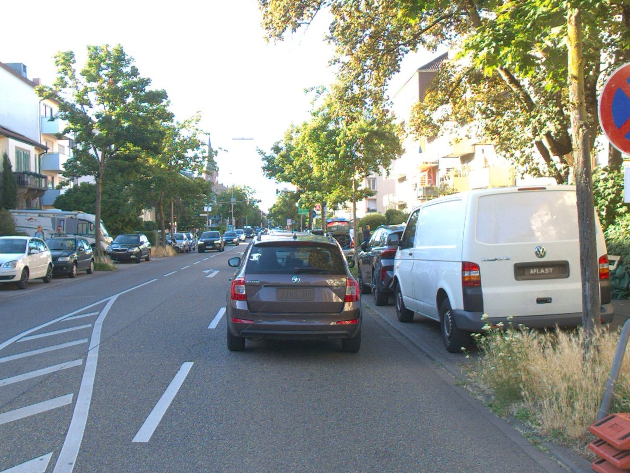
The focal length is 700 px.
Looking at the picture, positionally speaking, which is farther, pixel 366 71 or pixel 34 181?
pixel 34 181

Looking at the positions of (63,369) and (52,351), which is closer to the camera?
(63,369)

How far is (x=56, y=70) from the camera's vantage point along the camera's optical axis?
28.3 meters

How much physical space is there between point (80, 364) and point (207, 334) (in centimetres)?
259

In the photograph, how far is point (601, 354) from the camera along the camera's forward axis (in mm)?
5440

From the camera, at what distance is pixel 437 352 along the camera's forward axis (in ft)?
29.3

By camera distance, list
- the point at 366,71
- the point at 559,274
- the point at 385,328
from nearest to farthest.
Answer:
the point at 559,274
the point at 385,328
the point at 366,71

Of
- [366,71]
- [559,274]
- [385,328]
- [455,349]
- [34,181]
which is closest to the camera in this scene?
[559,274]

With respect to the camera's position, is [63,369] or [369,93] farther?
[369,93]

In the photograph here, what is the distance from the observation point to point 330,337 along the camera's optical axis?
8200mm

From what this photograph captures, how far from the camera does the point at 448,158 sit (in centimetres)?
5778

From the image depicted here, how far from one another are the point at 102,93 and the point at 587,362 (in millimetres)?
27001

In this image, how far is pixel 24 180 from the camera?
4732 cm

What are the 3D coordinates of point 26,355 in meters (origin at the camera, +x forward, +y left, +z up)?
(8.68, 3.65, -1.44)

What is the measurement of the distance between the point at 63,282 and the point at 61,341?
1360 cm

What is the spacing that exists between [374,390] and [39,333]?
6.12 m

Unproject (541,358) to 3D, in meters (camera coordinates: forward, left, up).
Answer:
(5.97, -1.91, -0.98)

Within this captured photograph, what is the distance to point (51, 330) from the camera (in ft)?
36.5

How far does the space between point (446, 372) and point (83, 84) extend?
24624mm

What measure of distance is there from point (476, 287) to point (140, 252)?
2997 cm

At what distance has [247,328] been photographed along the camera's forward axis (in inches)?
318

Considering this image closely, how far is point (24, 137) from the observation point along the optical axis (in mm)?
54314

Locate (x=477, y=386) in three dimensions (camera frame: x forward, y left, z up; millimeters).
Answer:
(7051, -1624, -1433)
